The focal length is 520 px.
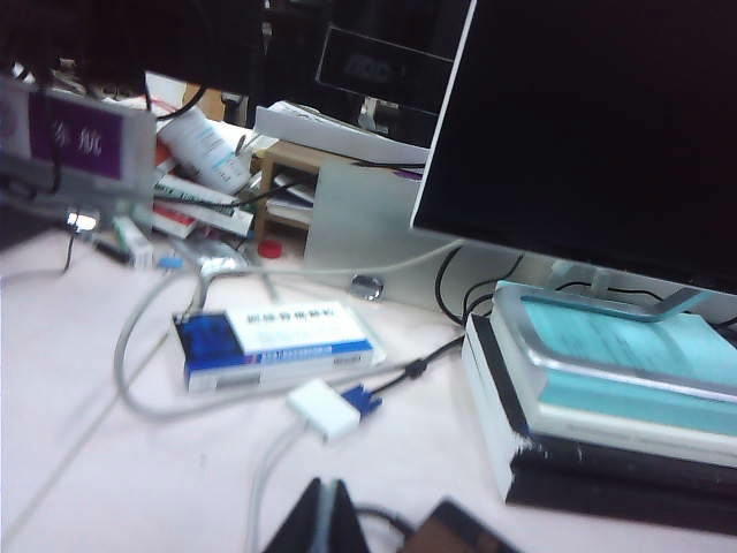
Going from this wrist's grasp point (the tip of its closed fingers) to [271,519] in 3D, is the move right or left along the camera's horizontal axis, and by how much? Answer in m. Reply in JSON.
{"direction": "left", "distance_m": 0.067}

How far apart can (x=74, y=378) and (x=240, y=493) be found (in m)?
0.185

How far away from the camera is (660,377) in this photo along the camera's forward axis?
470mm

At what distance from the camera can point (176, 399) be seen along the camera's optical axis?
1.498 ft

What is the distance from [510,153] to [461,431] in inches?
10.30

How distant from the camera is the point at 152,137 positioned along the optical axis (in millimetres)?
635

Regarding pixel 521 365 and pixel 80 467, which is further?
pixel 521 365

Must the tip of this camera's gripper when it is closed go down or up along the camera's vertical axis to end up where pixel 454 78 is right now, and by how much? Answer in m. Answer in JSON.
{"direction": "up", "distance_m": 0.184}

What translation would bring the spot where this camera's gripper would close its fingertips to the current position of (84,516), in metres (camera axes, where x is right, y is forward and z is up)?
(-0.185, 0.251, -0.120)

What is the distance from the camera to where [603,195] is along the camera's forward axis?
429mm

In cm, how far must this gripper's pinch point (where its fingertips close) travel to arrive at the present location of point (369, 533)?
32.4

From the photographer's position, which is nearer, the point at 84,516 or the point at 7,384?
the point at 84,516

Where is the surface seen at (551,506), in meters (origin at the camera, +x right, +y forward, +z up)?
(0.143, 0.436, -0.190)

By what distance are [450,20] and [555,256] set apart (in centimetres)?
42.0

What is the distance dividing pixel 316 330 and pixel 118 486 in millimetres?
238

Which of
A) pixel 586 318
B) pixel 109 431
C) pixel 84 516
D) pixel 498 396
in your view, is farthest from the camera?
pixel 586 318

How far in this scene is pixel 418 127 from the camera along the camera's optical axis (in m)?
0.806

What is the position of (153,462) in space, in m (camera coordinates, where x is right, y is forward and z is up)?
(-0.169, 0.395, -0.139)

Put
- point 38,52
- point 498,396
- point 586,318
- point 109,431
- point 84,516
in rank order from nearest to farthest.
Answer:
point 84,516 < point 109,431 < point 498,396 < point 586,318 < point 38,52

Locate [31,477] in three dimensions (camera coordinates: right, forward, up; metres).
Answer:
(-0.239, 0.361, -0.138)

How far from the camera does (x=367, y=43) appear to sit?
28.56 inches

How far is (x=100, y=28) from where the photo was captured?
2.078ft

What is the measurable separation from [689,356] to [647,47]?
0.306 meters

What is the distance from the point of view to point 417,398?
530mm

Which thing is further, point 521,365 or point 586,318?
point 586,318

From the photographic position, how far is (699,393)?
46.4 cm

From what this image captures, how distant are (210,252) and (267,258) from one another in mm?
79
